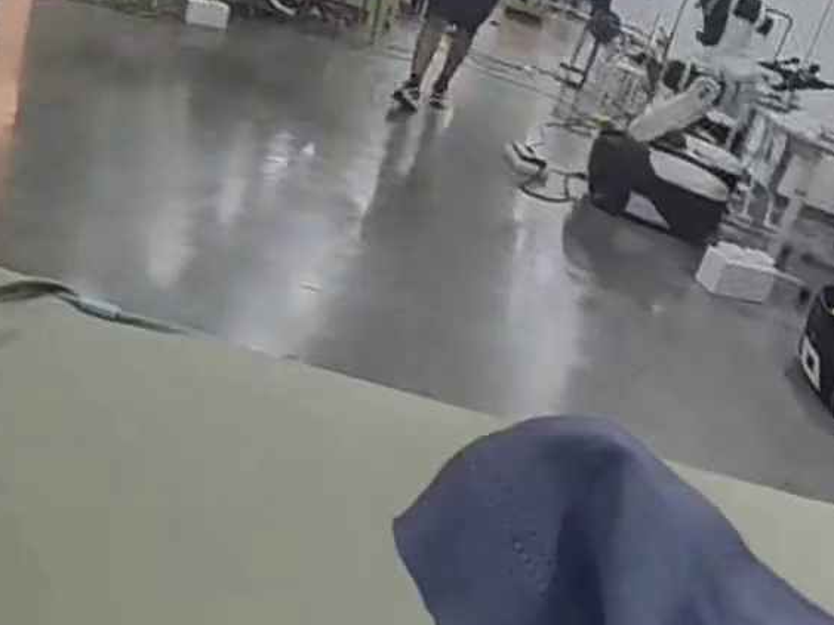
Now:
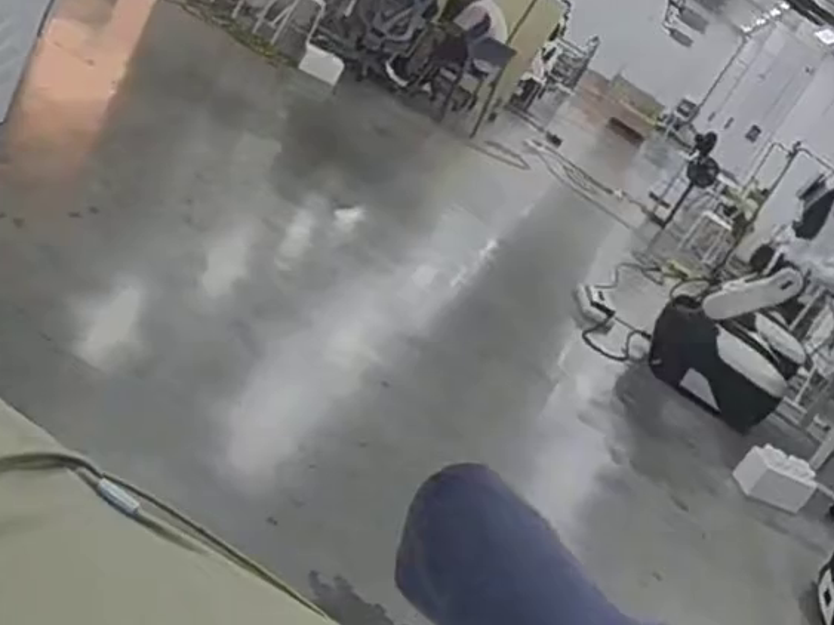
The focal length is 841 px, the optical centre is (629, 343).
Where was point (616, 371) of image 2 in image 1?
[562, 212]
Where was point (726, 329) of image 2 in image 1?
[657, 148]
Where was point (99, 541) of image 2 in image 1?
[89, 335]
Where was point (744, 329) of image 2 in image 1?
[675, 147]
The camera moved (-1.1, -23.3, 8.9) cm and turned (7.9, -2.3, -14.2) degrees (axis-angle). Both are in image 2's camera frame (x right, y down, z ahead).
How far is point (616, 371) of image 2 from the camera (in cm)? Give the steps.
In image 1: (562, 212)
Lens distortion: small
Corrected for the turn = (562, 212) rotated by (-7.9, 2.3, 14.2) degrees = (616, 320)
Parallax in y = 320 - 371 = -51 px
Pixels from centre = 320 - 343 = -23 px
Depth = (focal length · move down - pixels from centre · move ahead) / parallax = (841 · (-23.3) - (-23) · 8.9) / (-51) = (-19595.3 - (-204.7)) / (-51) = -19390.6 / (-51) = 380.2 cm
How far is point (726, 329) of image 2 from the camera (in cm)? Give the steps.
In image 1: (657, 148)
Lens distortion: small
Corrected for the turn = (657, 148) rotated by (-7.9, 2.3, 14.2) degrees = (722, 282)
Parallax in y = 282 - 329 = -47 px
Pixels from centre = 282 - 343 = -61 px
Depth = (focal length · move down - pixels from centre · move ahead) / parallax = (841 · (-23.3) - (-61) · 8.9) / (-47) = (-19595.3 - (-542.9)) / (-47) = -19052.4 / (-47) = 405.4 cm
